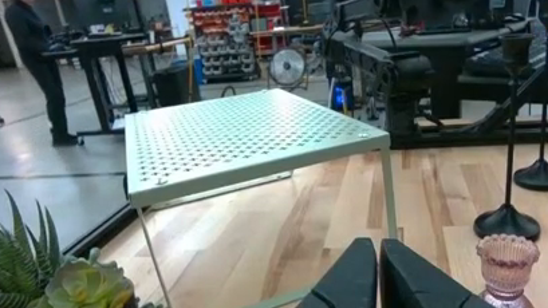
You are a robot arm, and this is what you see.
What distance separates pixel (133, 198) from the camera?
A: 34.3 cm B: 19.3 cm C: 108.4 cm D: 61.0 cm
A
camera to pixel (438, 185) distance pls
A: 59.3 cm B: 128.1 cm C: 87.2 cm
A
Which one is closer up, pixel (22, 285) or pixel (180, 272)?
A: pixel (180, 272) B: pixel (22, 285)
B
Distance from pixel (180, 272) to pixel (86, 31)?
A: 833.6 cm B: 557.4 cm C: 372.8 cm D: 249.3 cm
C
Tell me if pixel (86, 31) is nearer to the camera than 160 cm.
A: No B: Yes
A
